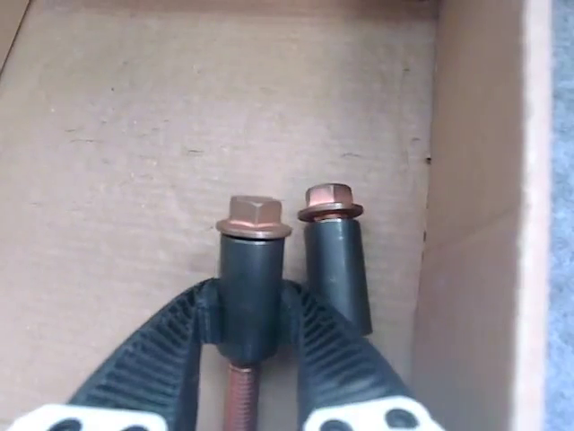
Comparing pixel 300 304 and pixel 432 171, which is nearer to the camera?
pixel 300 304

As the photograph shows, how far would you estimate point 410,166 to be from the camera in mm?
151

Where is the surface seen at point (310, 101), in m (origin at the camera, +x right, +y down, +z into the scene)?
(0.007, -0.046, 0.163)

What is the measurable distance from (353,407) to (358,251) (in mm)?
65

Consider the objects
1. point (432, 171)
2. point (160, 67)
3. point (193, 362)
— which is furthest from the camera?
point (160, 67)

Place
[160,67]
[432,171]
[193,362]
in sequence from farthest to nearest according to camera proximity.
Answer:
[160,67] → [432,171] → [193,362]

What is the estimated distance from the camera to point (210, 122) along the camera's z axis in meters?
0.167

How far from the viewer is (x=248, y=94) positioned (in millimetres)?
167

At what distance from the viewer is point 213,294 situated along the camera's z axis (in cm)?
11.4

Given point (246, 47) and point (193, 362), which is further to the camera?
point (246, 47)

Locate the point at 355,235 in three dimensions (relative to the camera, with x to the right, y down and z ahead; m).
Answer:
(0.021, 0.007, 0.135)

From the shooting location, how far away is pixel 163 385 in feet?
0.265

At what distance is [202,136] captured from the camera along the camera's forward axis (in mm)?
166

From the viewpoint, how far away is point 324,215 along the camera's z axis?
13.5 centimetres

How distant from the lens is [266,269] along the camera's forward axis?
0.110 metres

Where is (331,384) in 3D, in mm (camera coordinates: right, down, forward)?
(7, 34, 81)

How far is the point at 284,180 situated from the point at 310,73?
4.6cm

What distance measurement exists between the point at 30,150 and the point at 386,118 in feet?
0.498

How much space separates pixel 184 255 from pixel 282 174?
0.161ft

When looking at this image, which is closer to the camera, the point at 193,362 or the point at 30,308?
the point at 193,362

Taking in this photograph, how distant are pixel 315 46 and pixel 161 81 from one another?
0.067 m

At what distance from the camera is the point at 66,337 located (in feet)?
0.509

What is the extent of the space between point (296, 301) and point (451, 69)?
0.092 m
